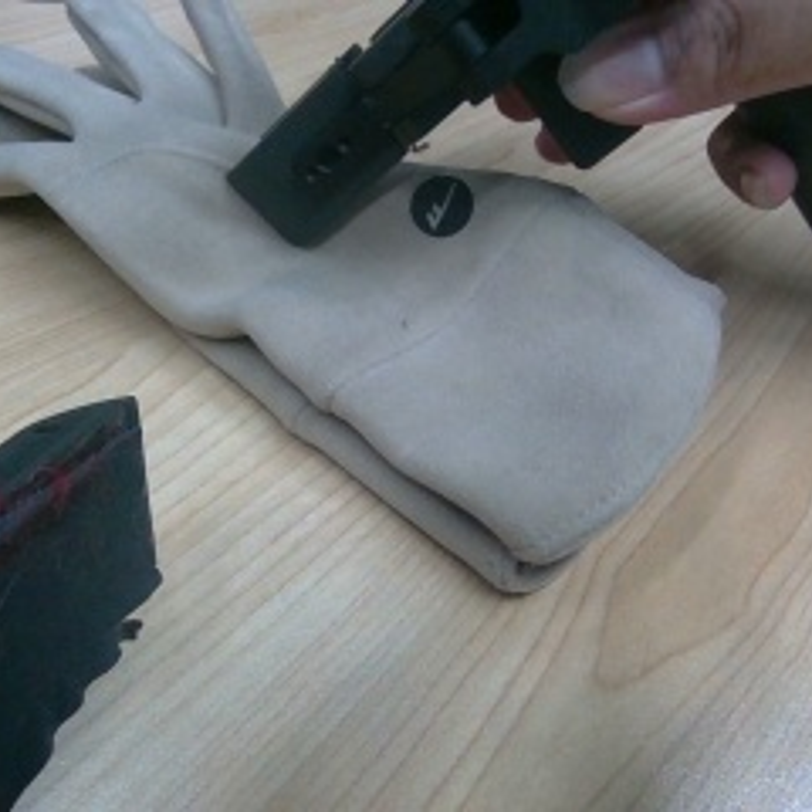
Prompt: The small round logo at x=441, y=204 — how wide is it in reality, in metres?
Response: 0.014 metres

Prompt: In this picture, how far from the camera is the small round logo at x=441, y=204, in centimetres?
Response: 17.0 centimetres

